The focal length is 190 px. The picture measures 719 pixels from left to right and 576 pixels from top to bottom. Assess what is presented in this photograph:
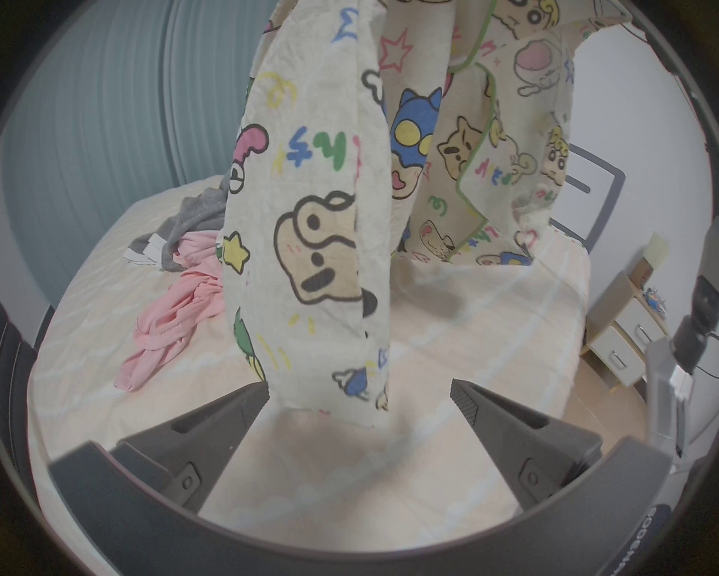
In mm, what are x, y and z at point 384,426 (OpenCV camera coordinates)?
(22, 118, 143)

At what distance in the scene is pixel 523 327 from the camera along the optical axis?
0.757 feet

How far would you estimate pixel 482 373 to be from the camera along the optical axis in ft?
0.592

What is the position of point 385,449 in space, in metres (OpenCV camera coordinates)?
(0.022, 0.131, 0.128)

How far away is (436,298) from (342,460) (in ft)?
0.741

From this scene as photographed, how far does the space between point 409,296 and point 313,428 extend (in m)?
0.198

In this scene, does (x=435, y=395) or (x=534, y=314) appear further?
(x=534, y=314)

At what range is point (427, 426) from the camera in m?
0.142

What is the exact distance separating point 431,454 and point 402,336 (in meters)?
0.124

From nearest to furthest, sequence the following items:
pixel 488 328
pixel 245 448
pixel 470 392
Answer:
pixel 470 392, pixel 245 448, pixel 488 328

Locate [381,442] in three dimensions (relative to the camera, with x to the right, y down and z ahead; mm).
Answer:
(19, 127, 132)

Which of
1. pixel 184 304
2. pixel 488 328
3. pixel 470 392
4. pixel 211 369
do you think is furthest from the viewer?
pixel 488 328

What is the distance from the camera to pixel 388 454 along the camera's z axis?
12.5 centimetres

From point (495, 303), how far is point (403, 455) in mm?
252

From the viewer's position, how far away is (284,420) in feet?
0.455

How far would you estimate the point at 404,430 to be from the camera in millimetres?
140

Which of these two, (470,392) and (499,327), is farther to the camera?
(499,327)

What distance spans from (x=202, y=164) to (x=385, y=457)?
157.4cm

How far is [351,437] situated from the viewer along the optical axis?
5.30 inches

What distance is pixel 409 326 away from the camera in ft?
0.744

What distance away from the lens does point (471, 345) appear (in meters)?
0.209

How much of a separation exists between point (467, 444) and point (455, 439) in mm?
13

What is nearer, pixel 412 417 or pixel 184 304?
pixel 412 417
